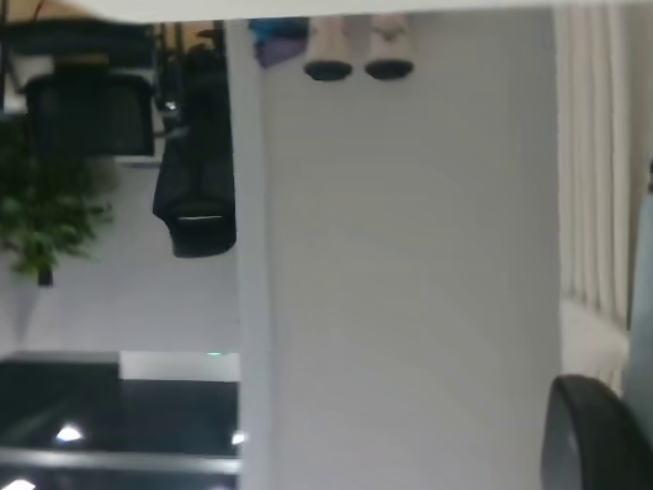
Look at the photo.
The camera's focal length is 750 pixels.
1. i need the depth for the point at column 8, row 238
490.0 centimetres.
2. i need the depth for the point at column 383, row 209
160.5 centimetres.
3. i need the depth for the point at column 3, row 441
498.6 centimetres.
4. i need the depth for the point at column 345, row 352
165.4 centimetres.
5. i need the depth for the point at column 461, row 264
158.4 centimetres.
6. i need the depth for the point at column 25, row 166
479.4 centimetres.
